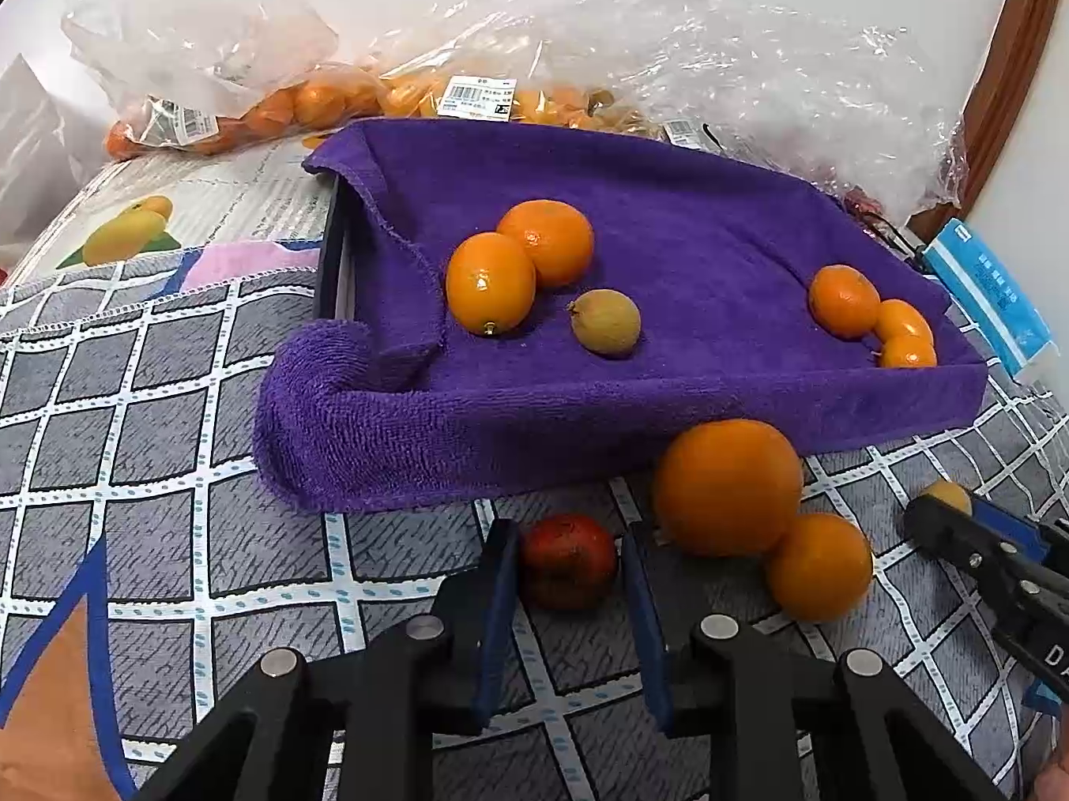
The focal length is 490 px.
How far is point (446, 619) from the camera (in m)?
0.080
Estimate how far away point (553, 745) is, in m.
0.092
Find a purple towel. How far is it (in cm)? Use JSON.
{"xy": [386, 407], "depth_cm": 10.0}
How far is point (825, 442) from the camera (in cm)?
16.8
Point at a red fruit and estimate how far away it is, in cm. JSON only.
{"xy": [566, 553], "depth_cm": 11.0}
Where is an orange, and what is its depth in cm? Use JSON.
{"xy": [728, 478], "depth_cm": 11.5}
